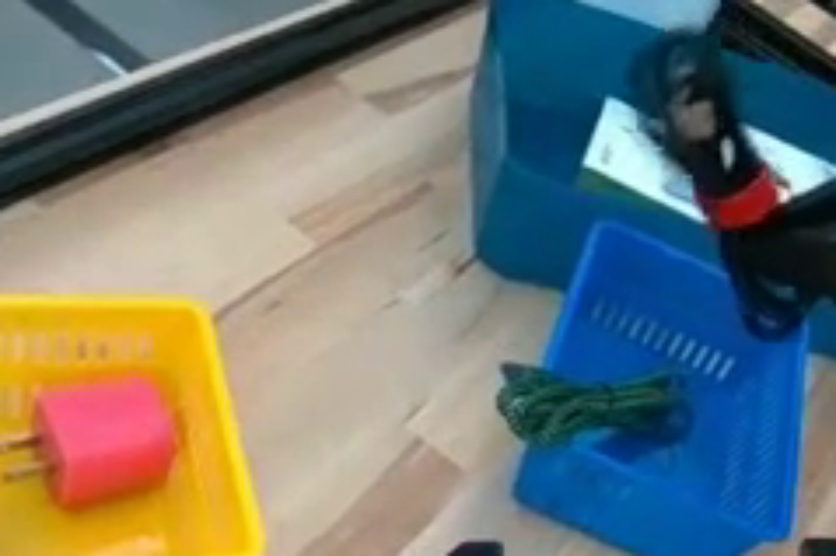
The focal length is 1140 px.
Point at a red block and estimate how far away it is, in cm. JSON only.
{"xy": [106, 438], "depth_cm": 38.2}
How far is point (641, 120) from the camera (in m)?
0.686
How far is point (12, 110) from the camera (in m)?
1.725
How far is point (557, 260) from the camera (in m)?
0.564
